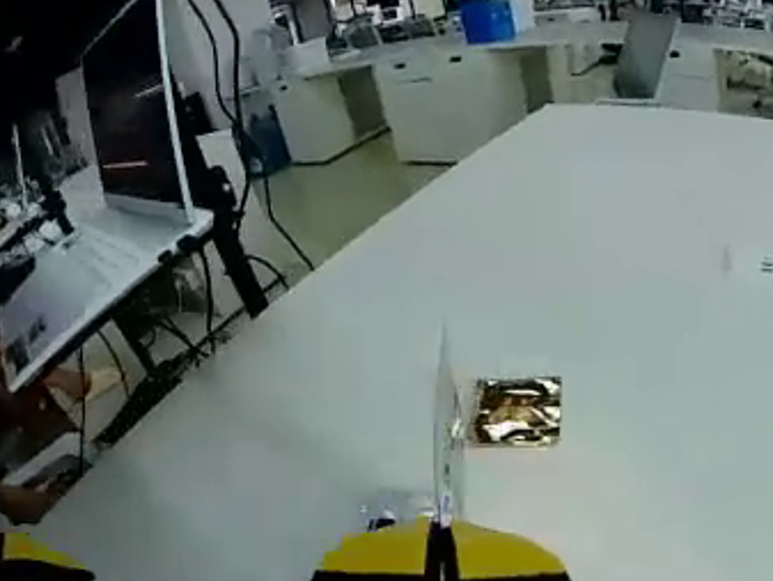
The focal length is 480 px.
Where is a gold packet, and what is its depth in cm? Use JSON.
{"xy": [514, 409], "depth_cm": 33.5}
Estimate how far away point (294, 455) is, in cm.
34.3
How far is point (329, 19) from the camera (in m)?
4.648
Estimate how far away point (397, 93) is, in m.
2.746
